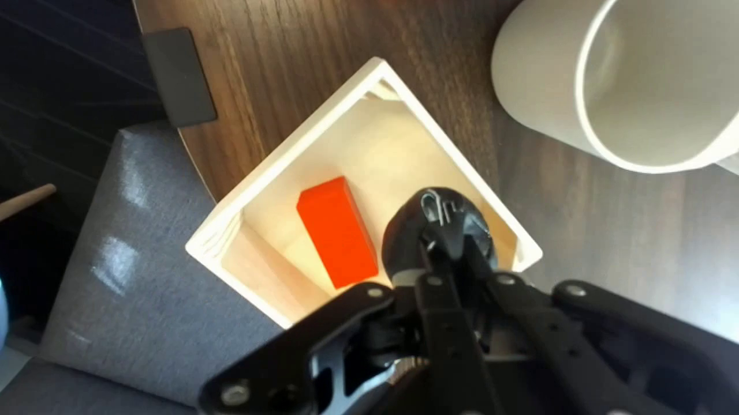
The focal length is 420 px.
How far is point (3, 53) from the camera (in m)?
1.004
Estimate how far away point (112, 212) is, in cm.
86.3
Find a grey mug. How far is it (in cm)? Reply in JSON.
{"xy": [543, 80], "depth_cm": 17.5}
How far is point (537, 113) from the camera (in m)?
0.194
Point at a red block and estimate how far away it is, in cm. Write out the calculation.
Location: (338, 234)
Opposite edges: (313, 244), (363, 223)
Apparent span = sqrt((363 - 313)^2 + (244 - 223)^2) = 54 px
Real span ≈ 3.2 cm
Depth = focal length * real span / apparent span = 420 * 3.2 / 54 = 24.9 cm
